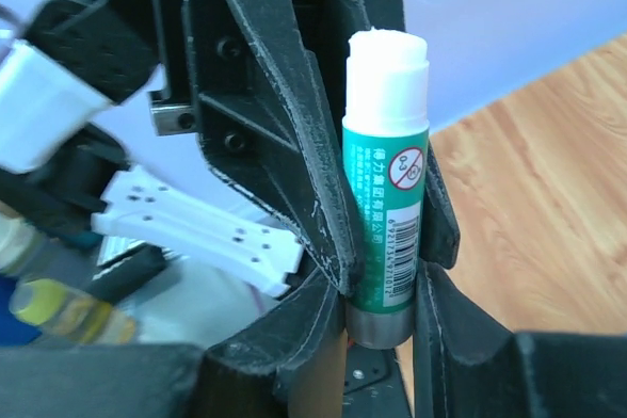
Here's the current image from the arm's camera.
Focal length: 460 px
The gripper needs to line up with the green glue stick at (386,166); what side-to-side move does that take in m?
Right 0.008 m.

The green glue stick at (386,166) — depth in m?
0.098 m.

